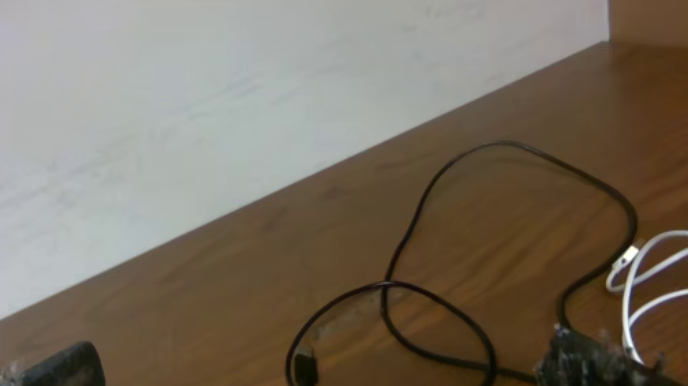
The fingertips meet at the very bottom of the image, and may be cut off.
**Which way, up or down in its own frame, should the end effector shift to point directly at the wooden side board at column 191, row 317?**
Move down.

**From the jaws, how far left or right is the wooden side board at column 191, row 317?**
12.2 centimetres to the left, more or less.

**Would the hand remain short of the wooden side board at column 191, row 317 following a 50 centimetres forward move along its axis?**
No.

